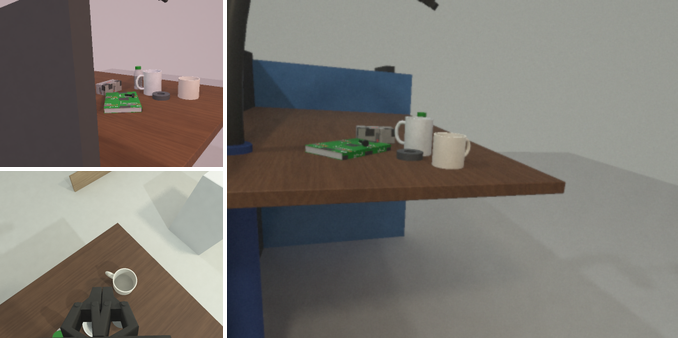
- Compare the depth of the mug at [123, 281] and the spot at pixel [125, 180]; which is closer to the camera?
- I'd say the mug at [123, 281].
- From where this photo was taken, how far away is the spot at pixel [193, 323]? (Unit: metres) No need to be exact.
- Roughly 0.5 m from the viewpoint.
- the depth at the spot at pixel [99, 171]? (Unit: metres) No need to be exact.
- Its depth is about 2.0 m.
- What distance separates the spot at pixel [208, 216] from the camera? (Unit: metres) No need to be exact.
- Close to 1.2 m.
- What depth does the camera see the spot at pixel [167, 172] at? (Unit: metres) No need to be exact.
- 2.1 m.
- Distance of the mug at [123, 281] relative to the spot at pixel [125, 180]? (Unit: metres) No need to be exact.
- I'd say 1.9 m.
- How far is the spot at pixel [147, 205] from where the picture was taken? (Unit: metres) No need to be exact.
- About 1.8 m.
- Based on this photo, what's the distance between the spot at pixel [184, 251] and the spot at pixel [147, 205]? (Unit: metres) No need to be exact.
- The distance is about 0.7 m.
